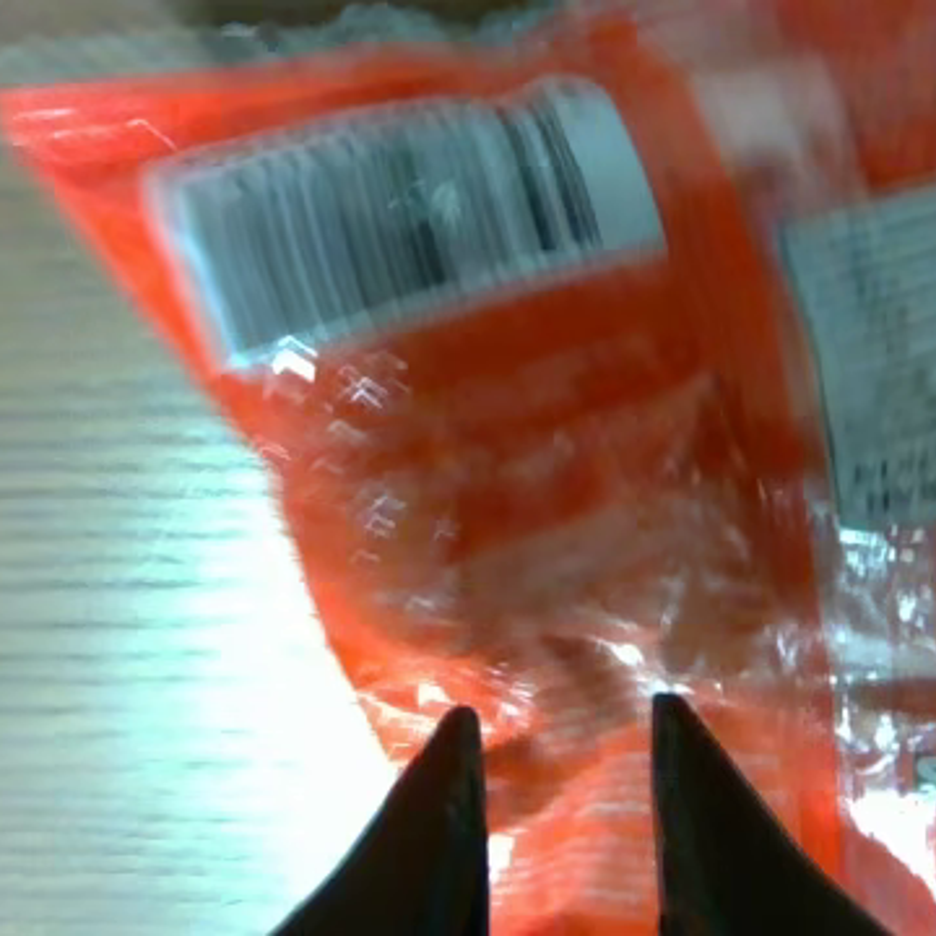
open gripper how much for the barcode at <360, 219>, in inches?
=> 0.8 in.
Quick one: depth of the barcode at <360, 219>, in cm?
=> 7.8 cm.
